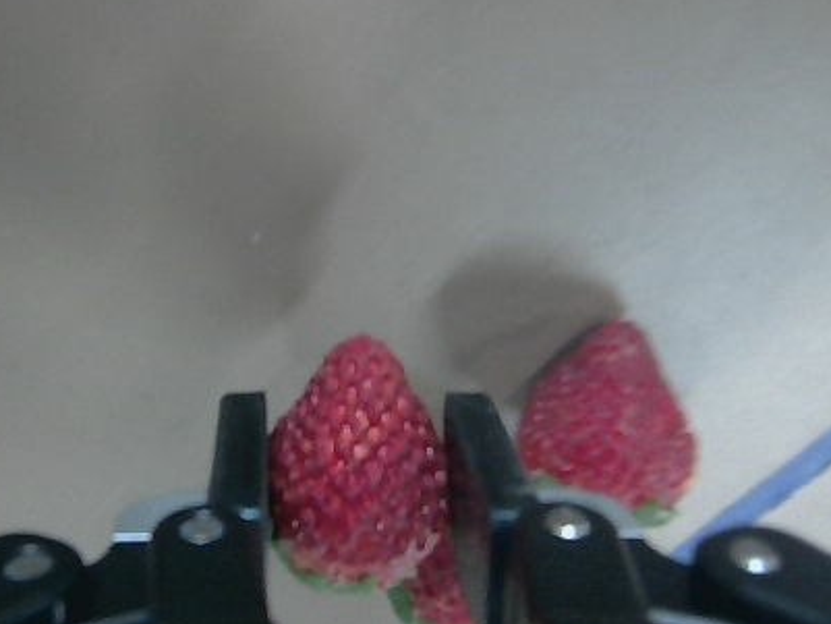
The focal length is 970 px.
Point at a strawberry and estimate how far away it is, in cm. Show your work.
Pixel: (357, 479)
Opposite edges: (358, 336), (358, 581)
Size in pixels = 581 - 336 = 245 px
True size: about 3.8 cm
Distance from the camera = focal length * true size / size in pixels = 970 * 3.8 / 245 = 15.0 cm
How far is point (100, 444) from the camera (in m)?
0.190
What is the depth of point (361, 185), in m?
0.162
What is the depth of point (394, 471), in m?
0.149
